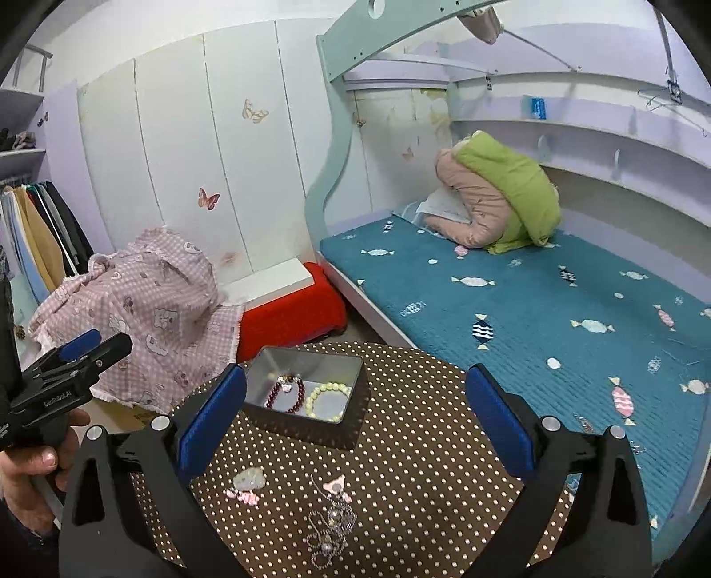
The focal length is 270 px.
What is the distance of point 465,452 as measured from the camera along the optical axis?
24.4cm

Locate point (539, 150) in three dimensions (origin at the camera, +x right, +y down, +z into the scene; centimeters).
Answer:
(95.8, -72.6, 105.1)

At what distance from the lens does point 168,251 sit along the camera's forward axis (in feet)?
3.212

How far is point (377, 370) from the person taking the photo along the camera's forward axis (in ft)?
1.240

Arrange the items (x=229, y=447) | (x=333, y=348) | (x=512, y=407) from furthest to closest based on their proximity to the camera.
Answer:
(x=333, y=348) > (x=229, y=447) > (x=512, y=407)

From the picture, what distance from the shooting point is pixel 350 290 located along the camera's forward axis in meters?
1.246

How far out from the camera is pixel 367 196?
1.603 m

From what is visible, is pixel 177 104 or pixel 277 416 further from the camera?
pixel 177 104

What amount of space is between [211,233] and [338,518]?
4.728 ft

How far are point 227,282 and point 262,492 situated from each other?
1.404 m

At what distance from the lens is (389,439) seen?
0.925 ft

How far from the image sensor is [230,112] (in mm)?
1079

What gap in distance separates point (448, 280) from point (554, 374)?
57.1 centimetres

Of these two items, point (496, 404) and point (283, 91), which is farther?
point (283, 91)

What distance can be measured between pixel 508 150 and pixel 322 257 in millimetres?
1152

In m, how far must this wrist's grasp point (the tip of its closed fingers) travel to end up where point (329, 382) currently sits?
0.250

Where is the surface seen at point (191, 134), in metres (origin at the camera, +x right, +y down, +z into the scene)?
(-0.828, -0.783, 1.038)

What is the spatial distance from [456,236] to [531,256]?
384mm

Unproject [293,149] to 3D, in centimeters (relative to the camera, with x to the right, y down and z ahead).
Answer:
(-33.4, -75.1, 131.1)

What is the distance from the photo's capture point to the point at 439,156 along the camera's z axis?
1288 millimetres

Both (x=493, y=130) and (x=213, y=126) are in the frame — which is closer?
(x=213, y=126)

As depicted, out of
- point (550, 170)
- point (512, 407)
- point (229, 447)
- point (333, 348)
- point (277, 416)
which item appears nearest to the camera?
point (512, 407)

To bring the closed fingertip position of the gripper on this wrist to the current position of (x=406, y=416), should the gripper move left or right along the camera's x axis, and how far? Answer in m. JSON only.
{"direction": "right", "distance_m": 0.061}

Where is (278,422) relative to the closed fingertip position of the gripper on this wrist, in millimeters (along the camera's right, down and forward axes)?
(-89, 115, 150)

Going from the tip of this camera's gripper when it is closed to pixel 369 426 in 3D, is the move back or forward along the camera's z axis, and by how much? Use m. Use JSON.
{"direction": "forward", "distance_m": 0.173}

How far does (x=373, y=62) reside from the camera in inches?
46.57

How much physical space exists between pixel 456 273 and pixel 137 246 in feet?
4.608
